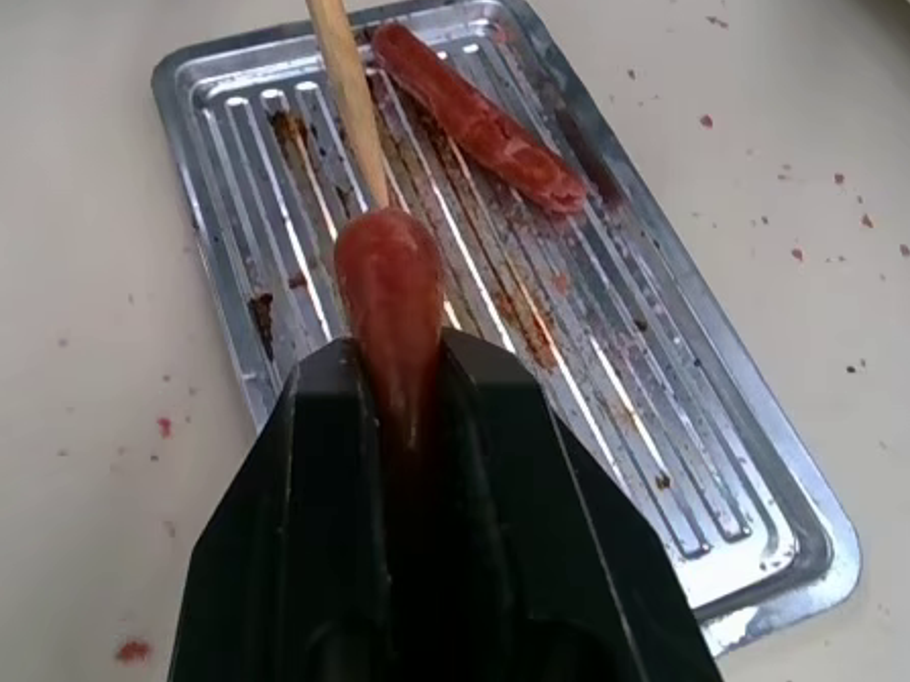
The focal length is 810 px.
Query: Ignore everything else; how wide is the sausage near <485, 131>? In cm, please.
Result: 1.6 centimetres
Query: What would the sausage near <485, 131> measure tip to tip? In cm, please.
Result: 8.8 centimetres
